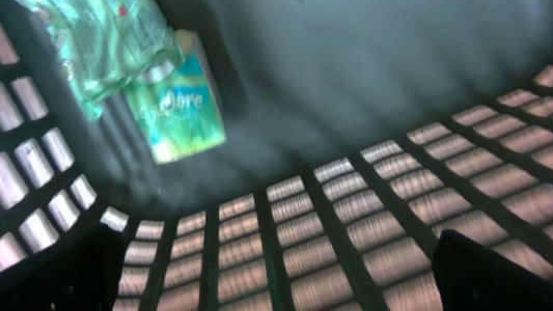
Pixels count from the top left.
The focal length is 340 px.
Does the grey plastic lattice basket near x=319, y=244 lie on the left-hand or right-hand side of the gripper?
Right
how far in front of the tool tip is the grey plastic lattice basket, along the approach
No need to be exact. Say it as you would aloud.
Sixty-one millimetres
